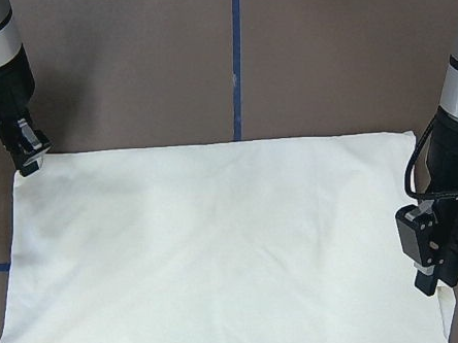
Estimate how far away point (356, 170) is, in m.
0.85
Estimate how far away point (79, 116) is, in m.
0.91
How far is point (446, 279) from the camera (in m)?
0.70
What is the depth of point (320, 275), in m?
0.82
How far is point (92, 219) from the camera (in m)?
0.82
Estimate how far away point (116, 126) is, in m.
0.90
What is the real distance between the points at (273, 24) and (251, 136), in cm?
17.5
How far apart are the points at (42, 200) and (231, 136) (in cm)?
23.9
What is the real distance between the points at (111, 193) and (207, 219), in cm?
11.7
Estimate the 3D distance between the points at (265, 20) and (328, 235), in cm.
32.6
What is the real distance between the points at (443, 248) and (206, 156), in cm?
33.4
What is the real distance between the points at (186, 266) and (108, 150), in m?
0.18
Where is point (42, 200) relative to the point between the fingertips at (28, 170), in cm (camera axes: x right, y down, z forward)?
2.4, 3.5, -1.8
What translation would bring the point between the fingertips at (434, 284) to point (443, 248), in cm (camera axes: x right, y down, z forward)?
-0.1, -4.1, -4.4
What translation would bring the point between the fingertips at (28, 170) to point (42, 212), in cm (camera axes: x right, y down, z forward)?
2.7, 4.9, -2.8
